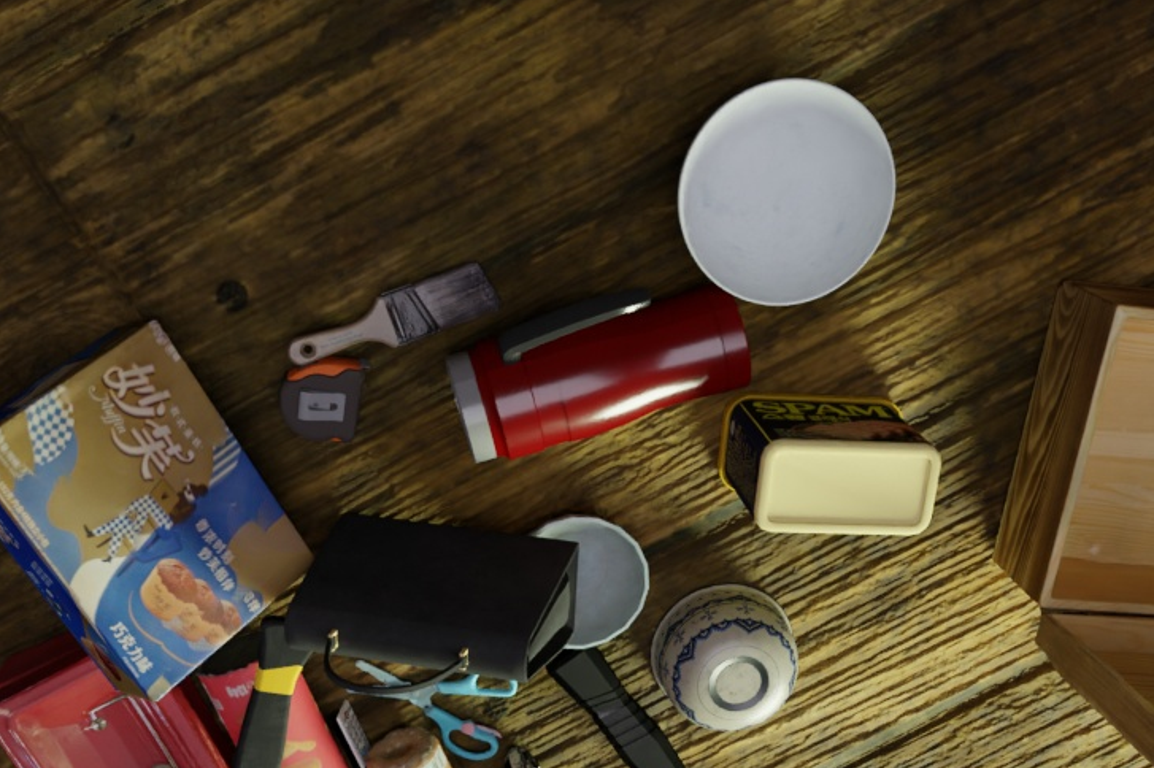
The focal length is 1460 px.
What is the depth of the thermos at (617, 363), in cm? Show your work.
Edges: (459, 411), (742, 317)
Real size across the line of sight ≈ 20.4 cm
Apparent size = √((742 − 459)² + (411 − 317)²) = 298 px
Depth = focal length × real size ÷ apparent size = 1460 × 20.4 ÷ 298 = 99.9 cm
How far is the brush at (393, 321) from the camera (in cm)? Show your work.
Edges: (288, 357), (490, 282)
Real size across the line of sight ≈ 14.8 cm
Apparent size = √((490 − 288)² + (357 − 282)²) = 215 px
Depth = focal length × real size ÷ apparent size = 1460 × 14.8 ÷ 215 = 100.5 cm
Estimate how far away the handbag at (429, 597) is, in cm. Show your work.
Edges: (303, 577), (573, 612)
Real size across the line of sight ≈ 18.3 cm
Apparent size = √((573 − 303)² + (612 − 577)²) = 272 px
Depth = focal length × real size ÷ apparent size = 1460 × 18.3 ÷ 272 = 98.2 cm
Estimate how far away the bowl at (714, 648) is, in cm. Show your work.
Edges: (650, 657), (797, 657)
Real size across the line of sight ≈ 11.4 cm
Apparent size = 797 − 650 = 147 px
Depth = focal length × real size ÷ apparent size = 1460 × 11.4 ÷ 147 = 113.2 cm
